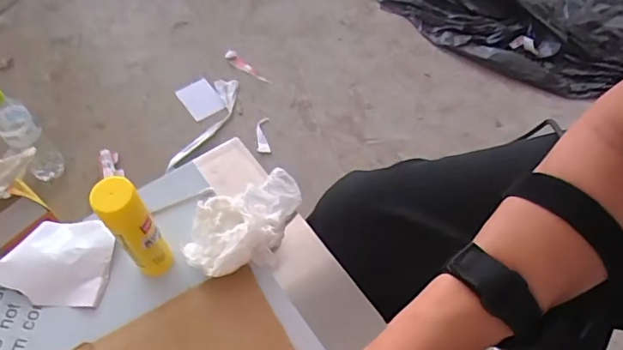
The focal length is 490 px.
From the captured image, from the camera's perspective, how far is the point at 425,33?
1.234 m

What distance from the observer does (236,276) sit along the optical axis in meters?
0.406

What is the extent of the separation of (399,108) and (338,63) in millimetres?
191

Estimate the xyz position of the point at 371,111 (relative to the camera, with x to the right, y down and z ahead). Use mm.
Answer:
(135, -141, 1098)

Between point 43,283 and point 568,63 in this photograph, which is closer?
point 43,283

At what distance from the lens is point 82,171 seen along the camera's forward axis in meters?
1.036

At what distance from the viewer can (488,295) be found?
279mm

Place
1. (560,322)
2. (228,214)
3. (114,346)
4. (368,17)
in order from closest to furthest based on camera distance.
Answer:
(560,322) → (114,346) → (228,214) → (368,17)

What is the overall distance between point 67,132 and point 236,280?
2.669 ft

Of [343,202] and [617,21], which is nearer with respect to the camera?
[343,202]

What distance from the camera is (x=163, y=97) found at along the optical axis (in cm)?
114.8

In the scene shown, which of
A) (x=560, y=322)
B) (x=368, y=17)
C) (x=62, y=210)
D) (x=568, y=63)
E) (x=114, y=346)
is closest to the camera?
(x=560, y=322)

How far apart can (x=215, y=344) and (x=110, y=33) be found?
114.2cm

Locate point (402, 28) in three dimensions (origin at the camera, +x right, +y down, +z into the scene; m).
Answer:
(0.232, -0.371, 1.247)

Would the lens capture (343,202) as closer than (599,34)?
Yes

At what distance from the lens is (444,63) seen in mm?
1173

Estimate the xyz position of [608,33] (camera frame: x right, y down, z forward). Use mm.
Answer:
(709, -339, 1174)

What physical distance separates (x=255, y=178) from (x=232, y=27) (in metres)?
0.968

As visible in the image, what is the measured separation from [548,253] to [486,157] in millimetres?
168

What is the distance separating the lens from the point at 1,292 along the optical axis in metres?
0.404

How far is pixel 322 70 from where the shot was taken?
117.2 cm

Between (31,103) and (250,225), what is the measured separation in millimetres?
1050

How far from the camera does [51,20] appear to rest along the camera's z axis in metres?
1.260
